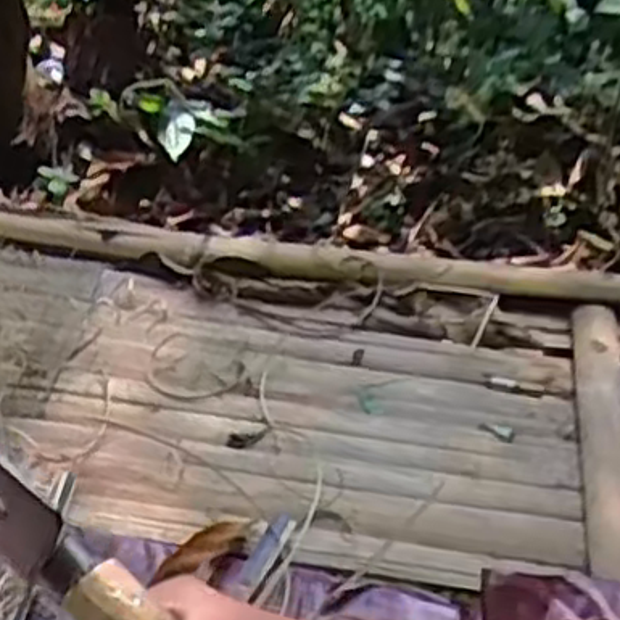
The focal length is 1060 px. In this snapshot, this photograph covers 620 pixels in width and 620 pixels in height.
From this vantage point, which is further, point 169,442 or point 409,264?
point 409,264

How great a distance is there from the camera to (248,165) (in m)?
1.91

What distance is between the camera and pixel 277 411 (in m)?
0.85

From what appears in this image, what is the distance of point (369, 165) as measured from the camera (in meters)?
2.04

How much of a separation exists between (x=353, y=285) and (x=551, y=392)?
19.7 centimetres

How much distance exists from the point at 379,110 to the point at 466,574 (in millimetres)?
1357

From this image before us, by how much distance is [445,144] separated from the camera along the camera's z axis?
1984 mm

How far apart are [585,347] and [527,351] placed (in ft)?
0.16

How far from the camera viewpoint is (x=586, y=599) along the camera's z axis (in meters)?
0.70

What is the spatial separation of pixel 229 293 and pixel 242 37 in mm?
1239

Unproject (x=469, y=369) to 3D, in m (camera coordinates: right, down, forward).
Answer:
(0.134, 0.051, 0.905)

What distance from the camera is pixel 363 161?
205.0 centimetres

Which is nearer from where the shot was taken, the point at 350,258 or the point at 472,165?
the point at 350,258

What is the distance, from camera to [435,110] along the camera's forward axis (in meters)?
2.03

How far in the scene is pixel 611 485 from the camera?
2.680 ft

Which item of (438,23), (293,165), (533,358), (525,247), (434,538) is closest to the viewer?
(434,538)

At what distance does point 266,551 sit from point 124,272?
13.31 inches

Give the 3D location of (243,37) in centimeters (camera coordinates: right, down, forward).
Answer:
(-12.9, -52.6, 207.0)

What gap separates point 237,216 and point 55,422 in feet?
3.34

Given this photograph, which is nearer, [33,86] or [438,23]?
[33,86]

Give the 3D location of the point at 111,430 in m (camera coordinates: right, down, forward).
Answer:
(-0.156, 0.095, 0.820)

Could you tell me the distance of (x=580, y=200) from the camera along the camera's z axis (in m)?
1.79

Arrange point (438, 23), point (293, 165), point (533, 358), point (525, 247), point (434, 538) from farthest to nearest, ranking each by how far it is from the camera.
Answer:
point (438, 23), point (293, 165), point (525, 247), point (533, 358), point (434, 538)
